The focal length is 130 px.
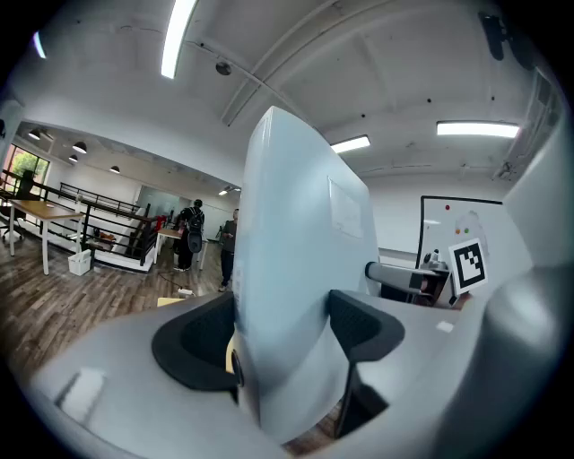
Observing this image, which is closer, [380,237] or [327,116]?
[327,116]

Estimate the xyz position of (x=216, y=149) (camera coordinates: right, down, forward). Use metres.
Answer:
(-1.509, -1.760, 2.574)

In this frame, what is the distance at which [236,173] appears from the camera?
9.642ft

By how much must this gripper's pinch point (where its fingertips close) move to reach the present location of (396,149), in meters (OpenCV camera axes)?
(2.281, -1.670, 1.946)

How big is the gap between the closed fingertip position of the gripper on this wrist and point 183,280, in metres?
3.078

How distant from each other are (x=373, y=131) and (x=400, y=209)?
1.776 metres

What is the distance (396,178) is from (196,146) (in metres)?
4.586

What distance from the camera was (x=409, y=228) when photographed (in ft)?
7.628

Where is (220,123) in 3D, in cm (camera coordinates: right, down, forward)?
(-147.9, -242.0, 247.6)

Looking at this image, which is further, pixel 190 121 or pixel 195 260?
pixel 195 260

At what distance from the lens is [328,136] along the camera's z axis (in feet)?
8.097

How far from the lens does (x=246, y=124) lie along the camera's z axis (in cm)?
263.2

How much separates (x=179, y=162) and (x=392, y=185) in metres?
4.699

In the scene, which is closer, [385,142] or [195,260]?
[385,142]

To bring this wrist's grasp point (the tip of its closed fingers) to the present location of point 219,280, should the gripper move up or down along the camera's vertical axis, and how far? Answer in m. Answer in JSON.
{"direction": "down", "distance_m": 1.156}

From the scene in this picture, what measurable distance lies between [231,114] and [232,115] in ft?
0.091

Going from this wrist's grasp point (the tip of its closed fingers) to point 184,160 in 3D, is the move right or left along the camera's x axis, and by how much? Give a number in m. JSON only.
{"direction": "left", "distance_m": 2.009}

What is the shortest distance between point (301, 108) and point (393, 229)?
314.3cm

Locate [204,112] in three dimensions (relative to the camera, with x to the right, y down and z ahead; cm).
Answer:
(-178.2, -257.0, 217.9)

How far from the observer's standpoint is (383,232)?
2.728 metres

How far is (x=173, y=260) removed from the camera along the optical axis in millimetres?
2983

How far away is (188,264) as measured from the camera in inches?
107.56

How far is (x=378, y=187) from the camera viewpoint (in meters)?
2.930

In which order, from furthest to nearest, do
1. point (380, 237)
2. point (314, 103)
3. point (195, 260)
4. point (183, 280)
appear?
1. point (195, 260)
2. point (380, 237)
3. point (183, 280)
4. point (314, 103)

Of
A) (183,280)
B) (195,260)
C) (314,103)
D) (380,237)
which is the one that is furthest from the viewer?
(195,260)

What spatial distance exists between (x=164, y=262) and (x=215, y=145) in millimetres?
3053

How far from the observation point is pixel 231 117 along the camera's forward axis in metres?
2.344
